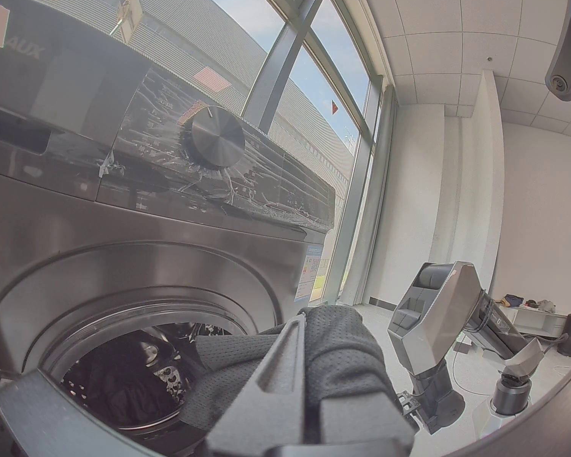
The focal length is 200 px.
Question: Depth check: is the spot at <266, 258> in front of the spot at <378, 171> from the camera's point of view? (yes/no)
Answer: Yes

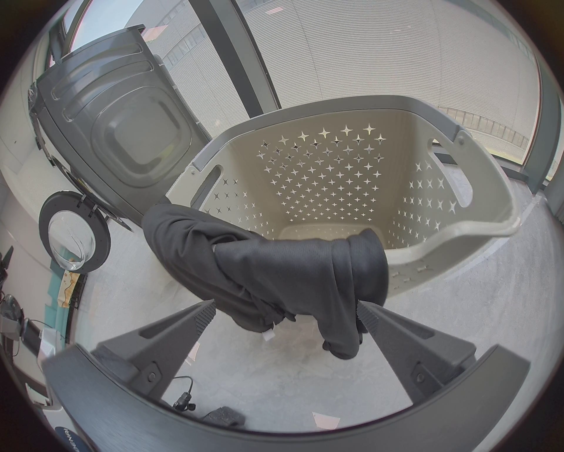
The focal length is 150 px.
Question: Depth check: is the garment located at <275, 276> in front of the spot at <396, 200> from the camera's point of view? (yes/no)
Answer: Yes

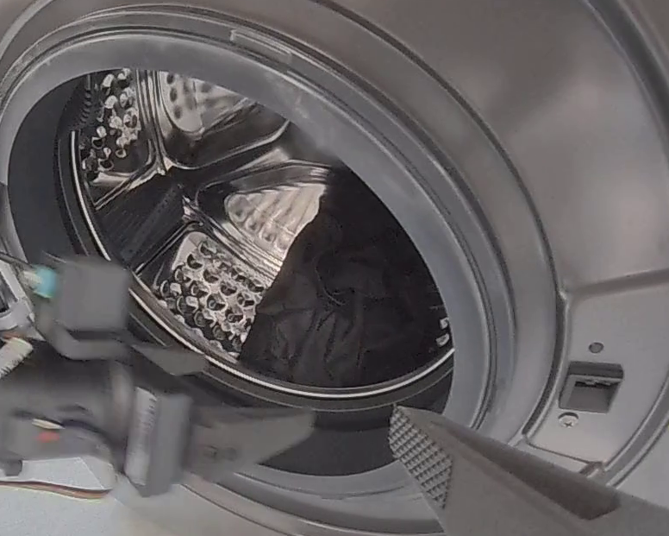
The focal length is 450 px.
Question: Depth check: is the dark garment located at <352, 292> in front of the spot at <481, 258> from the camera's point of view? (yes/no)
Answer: No

